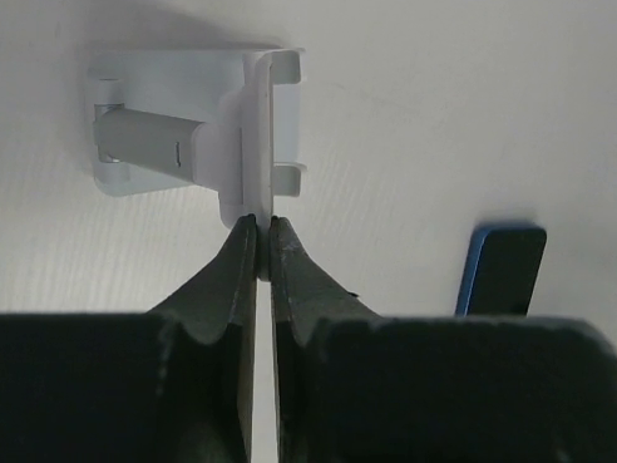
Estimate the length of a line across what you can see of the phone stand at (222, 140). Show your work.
Physical size ≈ 10.9 cm
Endpoints: (96, 142), (298, 140)
Size in pixels = √((298 − 96)² + (142 − 140)²) = 202 px
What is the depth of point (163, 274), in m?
0.266
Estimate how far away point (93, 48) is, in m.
0.227
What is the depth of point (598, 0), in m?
0.357
